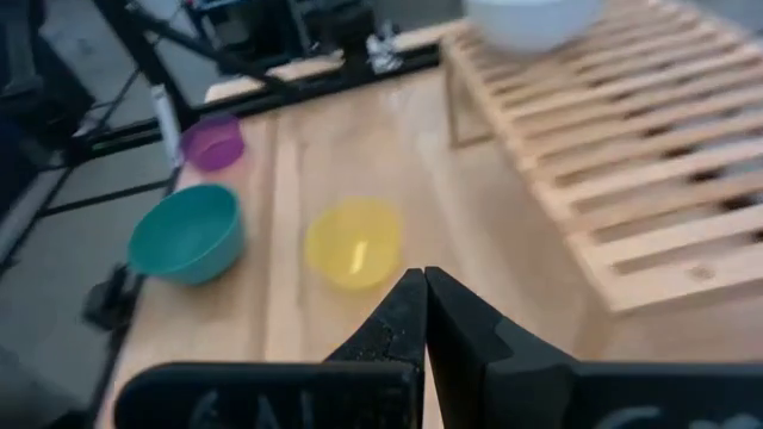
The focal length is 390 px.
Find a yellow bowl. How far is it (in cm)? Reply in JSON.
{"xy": [353, 234], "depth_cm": 49.7}
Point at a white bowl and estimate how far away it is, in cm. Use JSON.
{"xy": [526, 25], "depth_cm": 31.7}
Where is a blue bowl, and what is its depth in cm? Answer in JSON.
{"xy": [186, 242], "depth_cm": 53.1}
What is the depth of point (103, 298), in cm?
44.9
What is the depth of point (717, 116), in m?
0.287
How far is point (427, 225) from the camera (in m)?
0.484
